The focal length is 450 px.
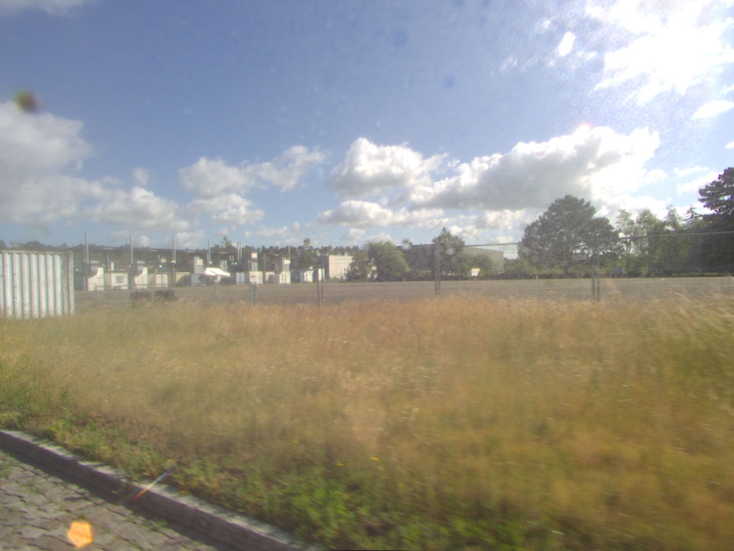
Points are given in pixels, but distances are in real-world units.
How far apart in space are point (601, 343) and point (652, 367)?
35.8 inches

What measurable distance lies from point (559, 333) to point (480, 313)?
124 cm

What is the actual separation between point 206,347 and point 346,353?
314 centimetres

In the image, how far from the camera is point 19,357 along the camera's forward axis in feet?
22.9

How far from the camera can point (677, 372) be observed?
4.11 meters

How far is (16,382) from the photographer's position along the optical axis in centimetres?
576

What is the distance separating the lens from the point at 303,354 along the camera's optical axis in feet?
19.1

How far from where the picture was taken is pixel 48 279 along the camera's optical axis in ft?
55.4

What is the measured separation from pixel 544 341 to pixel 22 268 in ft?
58.9

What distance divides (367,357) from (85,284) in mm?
79572

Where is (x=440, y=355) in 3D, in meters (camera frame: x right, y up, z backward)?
(0.75, -0.78, -4.58)

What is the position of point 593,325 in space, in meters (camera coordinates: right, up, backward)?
(2.87, -0.61, -5.67)

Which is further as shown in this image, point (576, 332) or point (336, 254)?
point (336, 254)

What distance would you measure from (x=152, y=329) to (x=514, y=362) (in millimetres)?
7526

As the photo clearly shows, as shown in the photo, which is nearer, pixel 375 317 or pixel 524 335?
pixel 524 335

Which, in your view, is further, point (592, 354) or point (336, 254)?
point (336, 254)

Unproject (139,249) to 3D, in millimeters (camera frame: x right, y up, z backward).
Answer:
(-39791, 4394, -79315)

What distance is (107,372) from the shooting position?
5.82 m

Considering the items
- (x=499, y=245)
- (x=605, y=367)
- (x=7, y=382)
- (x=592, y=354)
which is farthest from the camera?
(x=499, y=245)

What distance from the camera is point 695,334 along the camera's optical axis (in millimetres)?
4456

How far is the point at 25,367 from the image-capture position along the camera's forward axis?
6.39 meters

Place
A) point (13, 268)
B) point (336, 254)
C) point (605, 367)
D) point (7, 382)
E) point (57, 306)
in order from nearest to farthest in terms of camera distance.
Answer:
point (605, 367), point (7, 382), point (336, 254), point (13, 268), point (57, 306)

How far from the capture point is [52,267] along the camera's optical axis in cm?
1698
